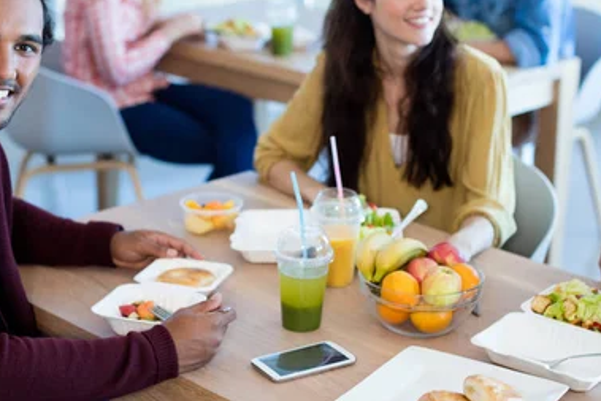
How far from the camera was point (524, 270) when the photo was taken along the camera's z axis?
1966mm

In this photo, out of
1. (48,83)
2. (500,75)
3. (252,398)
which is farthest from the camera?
(48,83)

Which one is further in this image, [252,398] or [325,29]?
[325,29]

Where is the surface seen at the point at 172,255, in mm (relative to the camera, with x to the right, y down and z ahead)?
(-220, 95, 1972)

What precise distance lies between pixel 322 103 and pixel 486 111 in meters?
0.36

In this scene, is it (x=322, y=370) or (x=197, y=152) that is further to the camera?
(x=197, y=152)

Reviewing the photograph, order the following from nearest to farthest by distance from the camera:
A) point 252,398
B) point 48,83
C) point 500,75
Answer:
point 252,398 < point 500,75 < point 48,83

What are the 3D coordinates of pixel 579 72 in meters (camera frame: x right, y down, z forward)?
(0.94, -0.43, 3.89)

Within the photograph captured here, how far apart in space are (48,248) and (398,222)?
63 centimetres

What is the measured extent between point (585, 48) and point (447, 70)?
2.00 meters

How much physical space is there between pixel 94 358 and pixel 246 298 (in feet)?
1.11

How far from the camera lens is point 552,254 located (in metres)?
3.41

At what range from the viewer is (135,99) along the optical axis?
3.79m

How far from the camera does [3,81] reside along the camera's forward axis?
5.50 feet

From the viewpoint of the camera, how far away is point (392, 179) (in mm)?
2468

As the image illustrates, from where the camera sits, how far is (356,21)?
8.35ft

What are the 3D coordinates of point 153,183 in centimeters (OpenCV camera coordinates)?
(-61, -7, 472)

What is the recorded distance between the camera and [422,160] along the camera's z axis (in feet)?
7.83

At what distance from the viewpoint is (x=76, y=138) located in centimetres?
353

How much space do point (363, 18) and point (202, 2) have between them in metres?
3.22

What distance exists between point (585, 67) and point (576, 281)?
252cm

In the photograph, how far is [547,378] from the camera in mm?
1584

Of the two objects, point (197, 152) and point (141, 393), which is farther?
point (197, 152)
